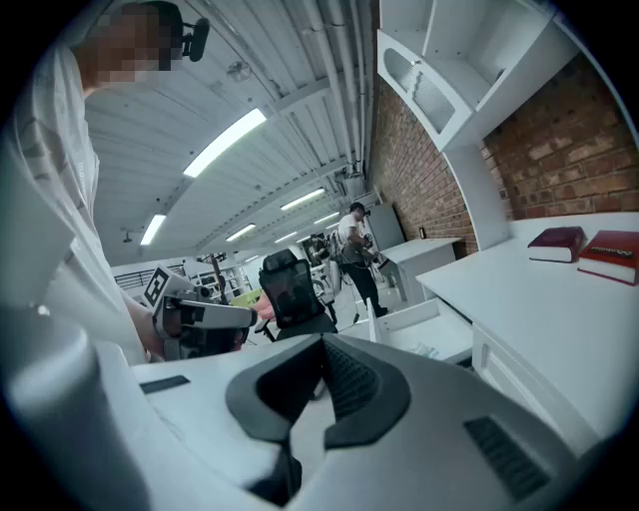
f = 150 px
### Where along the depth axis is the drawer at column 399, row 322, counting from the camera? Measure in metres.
Maybe 0.61 m.

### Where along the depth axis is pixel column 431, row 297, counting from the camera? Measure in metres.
Maybe 0.59 m.

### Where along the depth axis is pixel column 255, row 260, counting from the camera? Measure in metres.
Maybe 4.26 m.

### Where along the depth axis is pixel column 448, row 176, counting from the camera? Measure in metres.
Maybe 0.86 m.

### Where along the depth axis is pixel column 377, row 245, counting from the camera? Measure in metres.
Maybe 2.56 m.

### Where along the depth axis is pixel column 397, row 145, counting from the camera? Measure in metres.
Maybe 1.38 m.

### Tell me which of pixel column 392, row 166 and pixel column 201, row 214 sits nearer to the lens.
Going with pixel column 392, row 166.

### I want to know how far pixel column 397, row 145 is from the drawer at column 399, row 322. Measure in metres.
It's about 1.85 m.

